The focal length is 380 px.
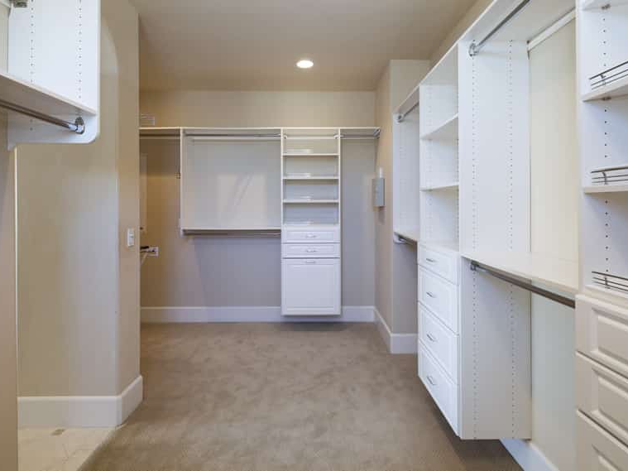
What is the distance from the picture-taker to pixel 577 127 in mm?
1049

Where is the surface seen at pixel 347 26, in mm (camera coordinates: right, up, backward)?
(253, 1553, -2811)

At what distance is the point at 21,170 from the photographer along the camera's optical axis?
2211mm

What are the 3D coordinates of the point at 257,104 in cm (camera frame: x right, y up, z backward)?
(-64, 150, -434)

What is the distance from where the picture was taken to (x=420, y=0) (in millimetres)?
2468

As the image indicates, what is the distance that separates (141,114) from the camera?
4.30m

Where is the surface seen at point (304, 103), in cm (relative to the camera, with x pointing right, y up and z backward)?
(-11, 152, -435)

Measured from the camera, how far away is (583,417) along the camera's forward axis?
1.05 meters

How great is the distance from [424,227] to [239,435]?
1.74 metres

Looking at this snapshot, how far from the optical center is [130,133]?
242 centimetres

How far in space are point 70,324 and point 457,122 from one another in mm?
2488

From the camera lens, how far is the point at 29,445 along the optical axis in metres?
2.09

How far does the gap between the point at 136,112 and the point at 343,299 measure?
2943 mm

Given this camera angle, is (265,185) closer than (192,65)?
No

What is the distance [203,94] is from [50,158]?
94.4 inches

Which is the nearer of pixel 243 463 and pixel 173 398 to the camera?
pixel 243 463

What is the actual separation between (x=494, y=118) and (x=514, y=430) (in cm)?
151

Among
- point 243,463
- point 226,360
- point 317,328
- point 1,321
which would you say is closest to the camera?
point 1,321

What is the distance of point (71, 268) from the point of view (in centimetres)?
225

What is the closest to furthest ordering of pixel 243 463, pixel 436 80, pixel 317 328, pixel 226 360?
pixel 243 463 < pixel 436 80 < pixel 226 360 < pixel 317 328

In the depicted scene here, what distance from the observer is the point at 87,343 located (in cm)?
227

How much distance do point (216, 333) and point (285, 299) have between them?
32.9 inches
